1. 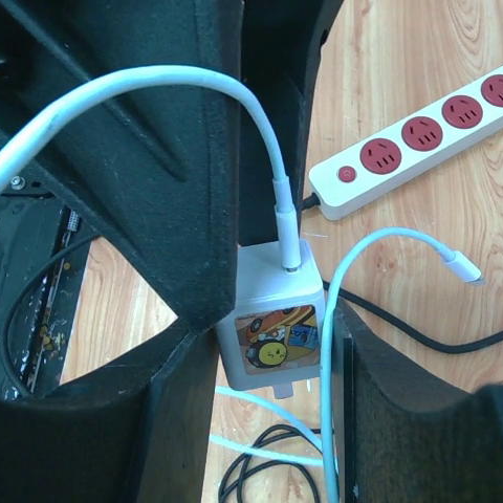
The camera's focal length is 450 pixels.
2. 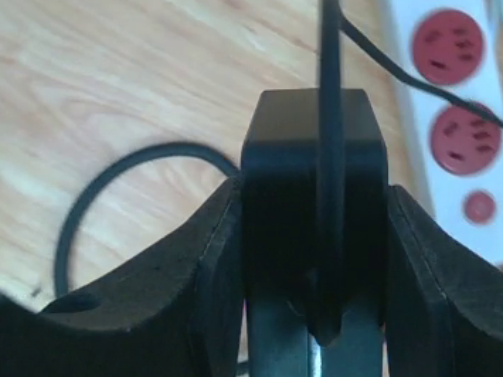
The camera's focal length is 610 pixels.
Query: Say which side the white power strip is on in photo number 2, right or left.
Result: right
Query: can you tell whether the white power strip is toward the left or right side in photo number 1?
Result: right
